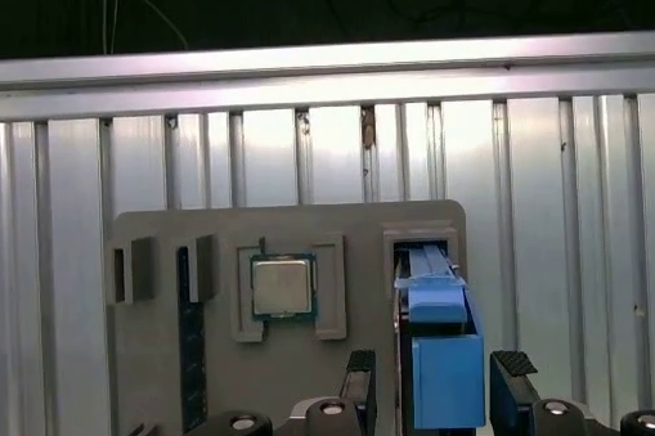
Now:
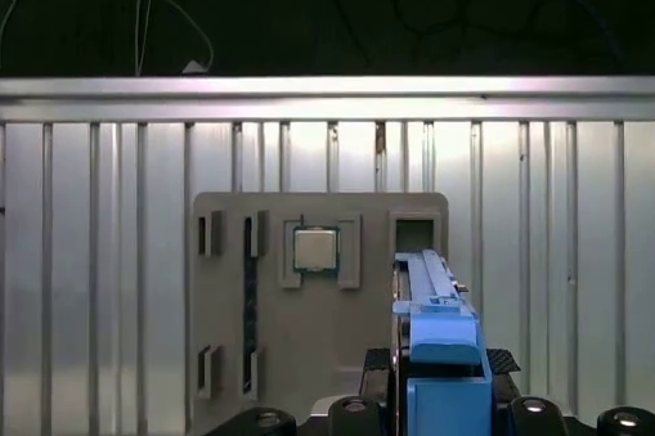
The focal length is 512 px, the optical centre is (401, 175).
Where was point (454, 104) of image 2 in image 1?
[468, 78]
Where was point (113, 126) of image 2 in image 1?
[1, 128]
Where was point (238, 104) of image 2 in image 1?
[172, 90]
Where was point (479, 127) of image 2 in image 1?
[503, 108]
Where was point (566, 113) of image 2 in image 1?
[622, 83]
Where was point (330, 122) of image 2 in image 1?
[298, 109]
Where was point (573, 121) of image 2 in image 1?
[632, 94]
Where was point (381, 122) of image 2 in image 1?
[369, 106]
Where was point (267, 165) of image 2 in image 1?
[213, 172]
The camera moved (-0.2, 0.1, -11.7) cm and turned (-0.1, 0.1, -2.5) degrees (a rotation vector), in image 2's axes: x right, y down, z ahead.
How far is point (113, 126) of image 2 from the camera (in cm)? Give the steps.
In image 1: (1, 128)
Lens distortion: too large to triangulate
Estimated depth: about 42.5 cm
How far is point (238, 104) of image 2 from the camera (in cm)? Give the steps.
In image 1: (172, 90)
Lens distortion: small
With the camera's turn undone = (172, 90) rotated by (0.1, -0.1, 2.5) degrees = (175, 79)
Shift in x = 175 - 238 = -63 px
Pixels from centre = 175 - 401 = -226 px
Depth = (focal length * move right - pixels from centre * move ahead) / shift = (512 * (-0.2) - (-226) * (-11.7)) / (-63) = (-102.4 - 2644.2) / (-63) = -2746.6 / (-63) = 43.6 cm
